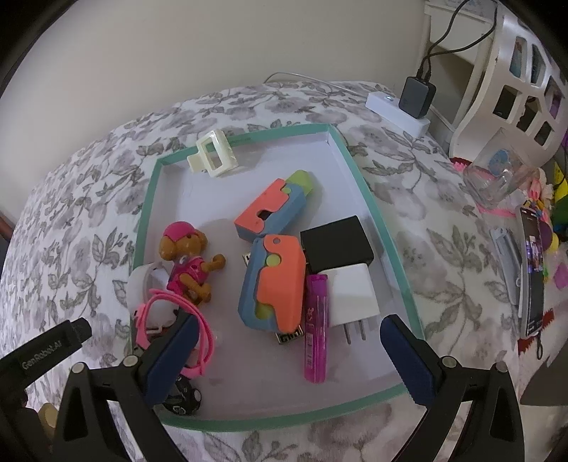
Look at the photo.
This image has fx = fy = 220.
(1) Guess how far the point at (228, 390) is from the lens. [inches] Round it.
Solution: roughly 6 inches
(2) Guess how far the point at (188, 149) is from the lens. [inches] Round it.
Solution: roughly 9 inches
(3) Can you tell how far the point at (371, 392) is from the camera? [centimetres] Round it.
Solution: roughly 14 centimetres
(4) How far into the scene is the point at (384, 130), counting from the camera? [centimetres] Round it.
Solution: roughly 28 centimetres
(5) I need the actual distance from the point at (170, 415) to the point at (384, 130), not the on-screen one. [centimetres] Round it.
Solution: roughly 45 centimetres
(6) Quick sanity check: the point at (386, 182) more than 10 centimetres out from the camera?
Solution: yes
